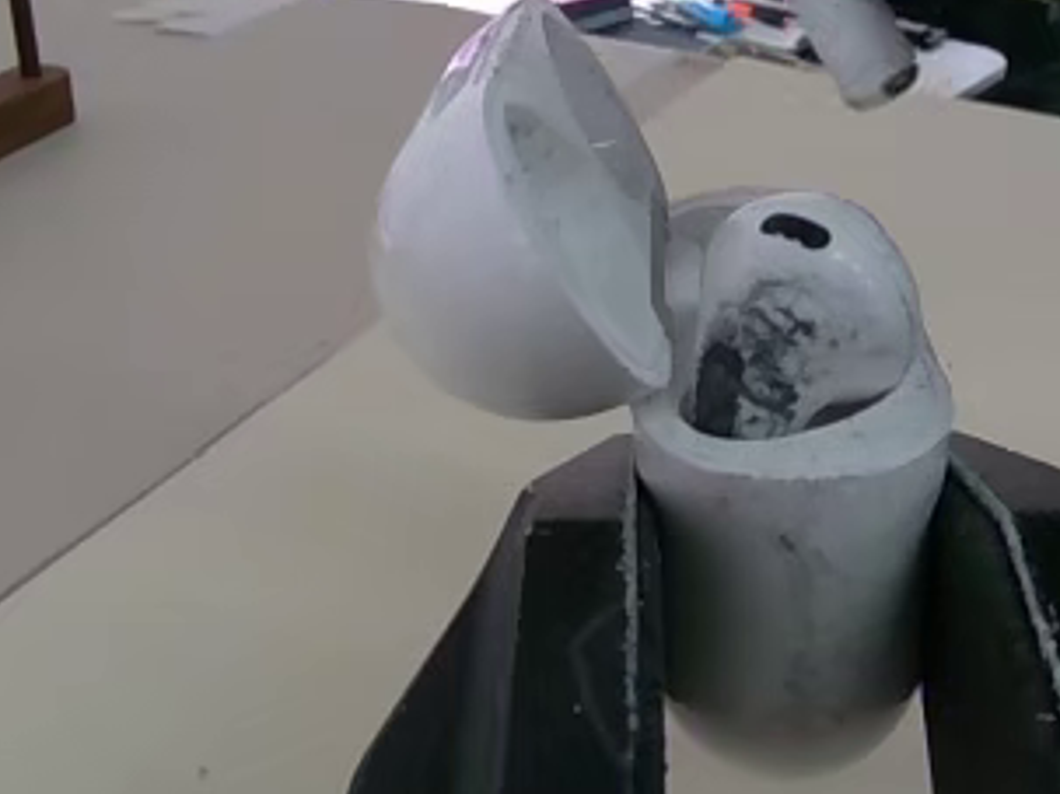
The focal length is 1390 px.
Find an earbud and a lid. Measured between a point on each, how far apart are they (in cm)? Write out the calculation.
Earbud: at (806, 309), depth ≈ 8.5 cm
Lid: at (519, 211), depth ≈ 7.7 cm
Difference in the image plane ≈ 1.7 cm
Depth difference = 8.5 - 7.7 = 0.8 cm
Straight-line distance = sqrt(difference in the image plane^2 + depth difference^2) = sqrt(1.7^2 + 0.8^2) = 1.9 cm
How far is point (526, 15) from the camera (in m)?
0.090
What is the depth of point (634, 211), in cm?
9.1
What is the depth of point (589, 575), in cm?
7.5
